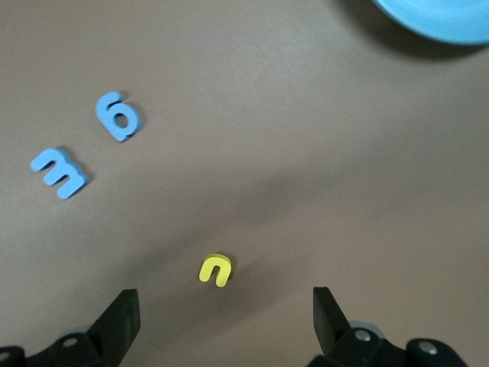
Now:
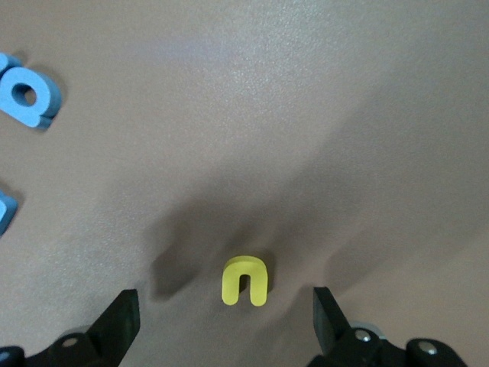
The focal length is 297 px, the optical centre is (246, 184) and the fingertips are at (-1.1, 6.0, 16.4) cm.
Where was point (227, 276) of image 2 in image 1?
[206, 264]
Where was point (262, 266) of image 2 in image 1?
[229, 263]
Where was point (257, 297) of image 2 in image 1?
[220, 281]
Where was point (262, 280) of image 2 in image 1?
[226, 271]
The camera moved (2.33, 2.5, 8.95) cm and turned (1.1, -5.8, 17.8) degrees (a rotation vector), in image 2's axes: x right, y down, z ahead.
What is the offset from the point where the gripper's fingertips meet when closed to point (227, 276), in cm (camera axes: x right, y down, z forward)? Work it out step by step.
Same point in image 1: (206, 264)
Lens distortion: small
With the camera's turn undone = (206, 264) rotated by (-1.1, 5.8, -17.8) degrees = (263, 274)
Parallax in x = 263 - 227 = 36 px
Pixels from centre = 263 - 246 = 17 px
Depth = (focal length * move right - pixels from centre * move ahead) / parallax = (297 * 2.33 - 17 * 8.95) / 36 = (692.01 - 152.15) / 36 = 539.86 / 36 = 15.0 cm
Right of the camera = (x - centre x) * depth / focal length = (227 - 246) * 15.0 / 297 = -1.0 cm
Down from the camera = (y - centre y) * depth / focal length = (276 - 184) * 15.0 / 297 = 4.6 cm
Offset = (right, down, depth) - fingertips = (-1.0, 4.6, 15.0) - (-1.1, 6.0, 16.4) = (0.1, -1.4, -1.4) cm
Would the fingertips close on that exact spot? maybe
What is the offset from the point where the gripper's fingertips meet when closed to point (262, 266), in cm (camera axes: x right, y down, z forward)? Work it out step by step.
Same point in image 1: (229, 263)
Lens distortion: small
With the camera's turn undone = (229, 263) rotated by (-1.1, 5.8, -17.8) degrees = (285, 266)
Parallax in x = 285 - 262 = 23 px
Pixels from centre = 285 - 246 = 39 px
Depth = (focal length * move right - pixels from centre * move ahead) / parallax = (297 * 2.33 - 39 * 8.95) / 23 = (692.01 - 349.05) / 23 = 342.96 / 23 = 14.9 cm
Right of the camera = (x - centre x) * depth / focal length = (262 - 246) * 14.9 / 297 = 0.8 cm
Down from the camera = (y - centre y) * depth / focal length = (266 - 184) * 14.9 / 297 = 4.1 cm
Offset = (right, down, depth) - fingertips = (0.8, 4.1, 14.9) - (-1.1, 6.0, 16.4) = (1.9, -1.9, -1.5) cm
Would the fingertips close on that exact spot? no
